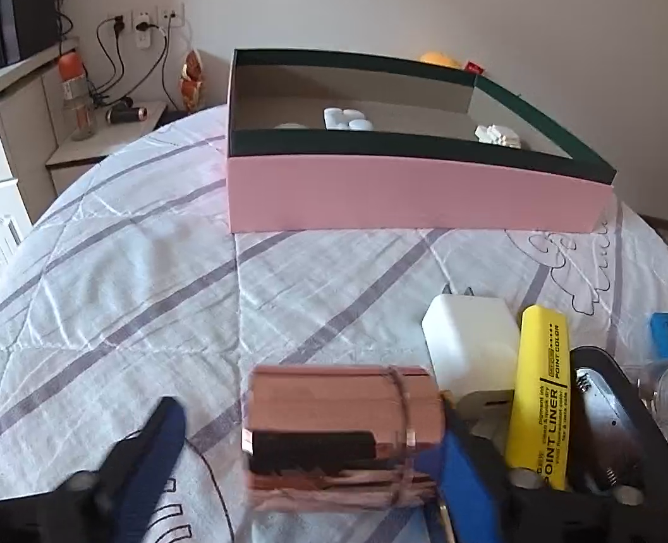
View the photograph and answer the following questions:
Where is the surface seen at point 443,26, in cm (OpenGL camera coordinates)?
(40.6, 87.7, -115.4)

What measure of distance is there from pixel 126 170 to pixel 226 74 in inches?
43.08

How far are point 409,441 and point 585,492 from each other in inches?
3.66

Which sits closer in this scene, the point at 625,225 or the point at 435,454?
the point at 435,454

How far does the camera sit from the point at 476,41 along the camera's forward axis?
120.4 cm

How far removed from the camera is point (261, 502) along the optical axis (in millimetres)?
96

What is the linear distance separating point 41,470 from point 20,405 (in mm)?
32

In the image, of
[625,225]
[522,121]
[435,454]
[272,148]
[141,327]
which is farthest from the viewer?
[522,121]

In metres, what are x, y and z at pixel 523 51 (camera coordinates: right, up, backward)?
(0.770, 0.883, -1.241)

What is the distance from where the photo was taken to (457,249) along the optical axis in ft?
0.732

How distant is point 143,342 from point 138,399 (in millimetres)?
28

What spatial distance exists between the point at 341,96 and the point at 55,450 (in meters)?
0.401

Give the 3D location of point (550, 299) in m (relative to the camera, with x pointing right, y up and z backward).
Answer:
(0.126, -0.014, -0.202)

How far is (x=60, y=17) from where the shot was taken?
0.826 metres

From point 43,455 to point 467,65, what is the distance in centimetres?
156.3

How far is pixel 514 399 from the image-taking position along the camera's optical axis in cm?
12.5

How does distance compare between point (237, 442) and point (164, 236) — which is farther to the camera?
point (164, 236)

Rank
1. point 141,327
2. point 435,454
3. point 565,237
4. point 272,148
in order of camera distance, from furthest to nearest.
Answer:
point 565,237
point 272,148
point 141,327
point 435,454

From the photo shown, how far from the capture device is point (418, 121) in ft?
1.231

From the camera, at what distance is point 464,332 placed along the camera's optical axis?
0.148 metres

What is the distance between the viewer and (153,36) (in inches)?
38.79

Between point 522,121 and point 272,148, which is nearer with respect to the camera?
point 272,148

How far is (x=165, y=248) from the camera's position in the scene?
0.621 ft
